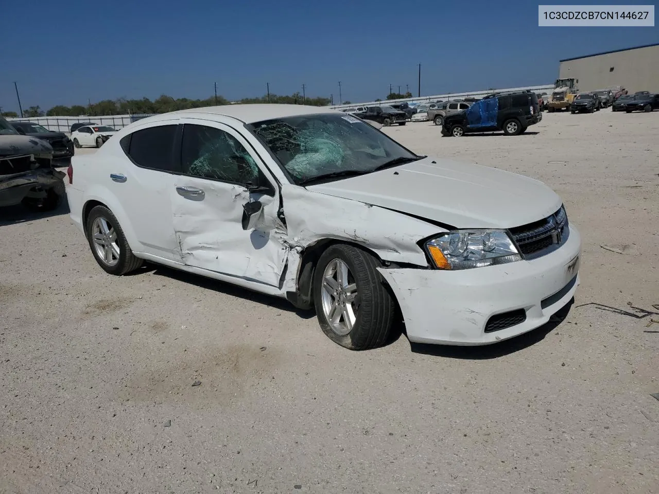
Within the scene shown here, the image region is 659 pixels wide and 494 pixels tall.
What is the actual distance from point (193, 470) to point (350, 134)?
10.3 ft

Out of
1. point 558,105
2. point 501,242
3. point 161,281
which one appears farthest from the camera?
point 558,105

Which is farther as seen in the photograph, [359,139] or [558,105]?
[558,105]

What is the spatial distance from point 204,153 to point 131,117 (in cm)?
5121

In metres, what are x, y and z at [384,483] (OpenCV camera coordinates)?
(0.26, 1.11, 2.51)

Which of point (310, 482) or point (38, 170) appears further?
point (38, 170)

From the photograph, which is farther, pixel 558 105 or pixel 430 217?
pixel 558 105

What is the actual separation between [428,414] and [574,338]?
1357 millimetres

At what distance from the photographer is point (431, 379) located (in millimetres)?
3344

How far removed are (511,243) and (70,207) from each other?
4.98 meters

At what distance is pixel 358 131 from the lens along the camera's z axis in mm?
4949

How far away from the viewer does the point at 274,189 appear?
398cm

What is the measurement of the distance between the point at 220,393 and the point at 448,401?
1404mm

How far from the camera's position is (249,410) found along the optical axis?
3.19 m

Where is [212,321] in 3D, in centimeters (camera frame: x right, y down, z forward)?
(-97, 62, 445)

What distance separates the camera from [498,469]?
8.32 feet

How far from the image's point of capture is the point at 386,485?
2500 mm

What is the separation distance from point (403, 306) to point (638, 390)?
1.40 m

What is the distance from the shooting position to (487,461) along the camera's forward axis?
2.60 meters

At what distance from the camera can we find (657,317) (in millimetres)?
3928

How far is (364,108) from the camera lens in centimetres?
4272

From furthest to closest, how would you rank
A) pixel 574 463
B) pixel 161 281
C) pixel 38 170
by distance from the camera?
pixel 38 170
pixel 161 281
pixel 574 463

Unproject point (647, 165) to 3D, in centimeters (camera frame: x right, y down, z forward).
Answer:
(618, -159, 1047)
